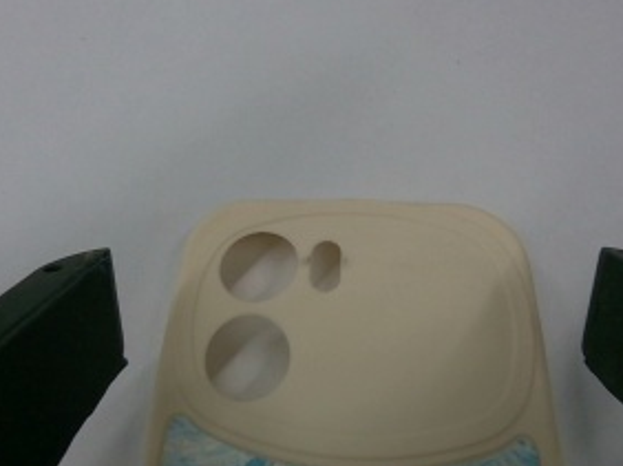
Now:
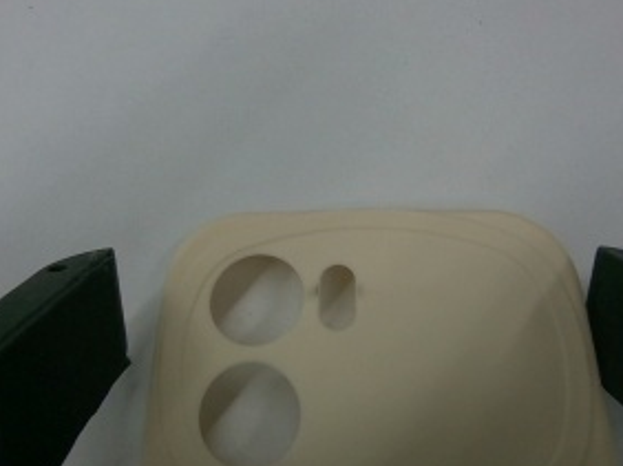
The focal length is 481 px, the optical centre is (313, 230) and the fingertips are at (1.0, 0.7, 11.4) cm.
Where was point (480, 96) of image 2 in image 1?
[469, 114]
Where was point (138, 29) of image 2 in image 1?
[171, 59]
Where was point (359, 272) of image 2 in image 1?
[345, 247]
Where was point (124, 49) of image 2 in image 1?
[158, 74]
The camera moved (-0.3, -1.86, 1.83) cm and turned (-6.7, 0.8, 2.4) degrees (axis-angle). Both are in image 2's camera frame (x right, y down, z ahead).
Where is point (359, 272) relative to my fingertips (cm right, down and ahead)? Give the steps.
Same point in image 1: (345, 247)
Lens distortion: small
Corrected for the turn = (345, 247) rotated by (6.7, -0.8, -2.4) degrees = (338, 189)
Shift in y = 189 - 272 = -83 px
Pixels from centre = 189 - 230 = -41 px
Depth = (focal length × move down - pixels from centre × move ahead) / shift = (481 × (-1.86) - (-41) × 1.83) / (-83) = (-894.66 - (-75.03)) / (-83) = -819.63 / (-83) = 9.9 cm
Right of the camera = (x - centre x) × depth / focal length = (359 - 313) × 9.9 / 481 = 0.9 cm
Down from the camera = (y - centre y) × depth / focal length = (272 - 230) × 9.9 / 481 = 0.9 cm
From the fingertips = (right, down, depth) - fingertips = (0.9, 0.9, 9.9) - (1.0, 0.7, 11.4) = (-0.1, 0.2, -1.5) cm
Between the fingers? yes
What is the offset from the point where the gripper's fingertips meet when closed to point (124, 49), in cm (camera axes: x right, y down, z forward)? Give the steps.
Same point in image 1: (158, 74)
Lens distortion: small
Corrected for the turn = (158, 74) rotated by (6.7, -0.8, -2.4) degrees = (135, 15)
Shift in y = 15 - 49 = -34 px
Pixels from centre = 15 - 230 = -215 px
Depth = (focal length × move down - pixels from centre × move ahead) / shift = (481 × (-1.86) - (-215) × 1.83) / (-34) = (-894.66 - (-393.45)) / (-34) = -501.21 / (-34) = 14.7 cm
Right of the camera = (x - centre x) × depth / focal length = (124 - 313) × 14.7 / 481 = -5.8 cm
Down from the camera = (y - centre y) × depth / focal length = (49 - 230) × 14.7 / 481 = -5.5 cm
From the fingertips = (right, down, depth) - fingertips = (-5.8, -5.5, 14.7) - (1.0, 0.7, 11.4) = (-6.8, -6.2, 3.3) cm
Between the fingers? no
